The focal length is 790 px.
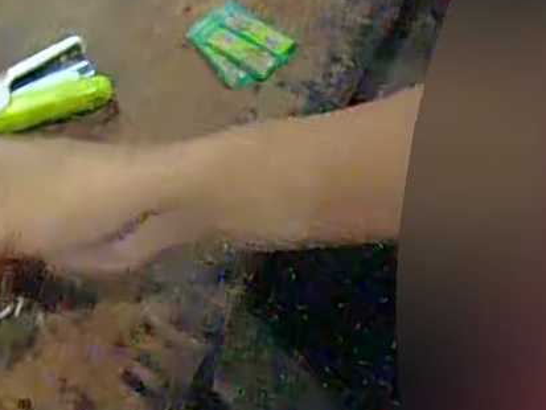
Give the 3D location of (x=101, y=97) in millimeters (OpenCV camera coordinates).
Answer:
(-107, -66, 480)

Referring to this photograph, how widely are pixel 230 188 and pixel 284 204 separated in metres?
0.028

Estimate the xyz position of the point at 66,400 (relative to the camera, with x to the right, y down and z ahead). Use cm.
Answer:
(-10.3, 9.6, 40.3)

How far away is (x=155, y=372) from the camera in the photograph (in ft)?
1.375

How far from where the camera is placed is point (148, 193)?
374 mm

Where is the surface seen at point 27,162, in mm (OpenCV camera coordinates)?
(-118, -20, 373)

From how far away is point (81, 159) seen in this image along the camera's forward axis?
37.0cm

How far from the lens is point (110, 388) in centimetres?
41.1

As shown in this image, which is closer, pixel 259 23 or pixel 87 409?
pixel 87 409

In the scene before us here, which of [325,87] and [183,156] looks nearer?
[183,156]

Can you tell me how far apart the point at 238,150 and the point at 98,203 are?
7.1cm

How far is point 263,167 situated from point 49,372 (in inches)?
5.86

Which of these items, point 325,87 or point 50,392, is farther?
point 325,87

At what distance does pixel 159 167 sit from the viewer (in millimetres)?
375

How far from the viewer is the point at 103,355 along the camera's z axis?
41.4cm

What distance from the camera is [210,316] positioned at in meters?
0.431

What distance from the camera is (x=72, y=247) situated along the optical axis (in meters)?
0.370

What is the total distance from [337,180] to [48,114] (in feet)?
0.622

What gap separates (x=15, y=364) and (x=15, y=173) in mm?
98

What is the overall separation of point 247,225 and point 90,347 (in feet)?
0.348

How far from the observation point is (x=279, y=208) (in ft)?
1.276
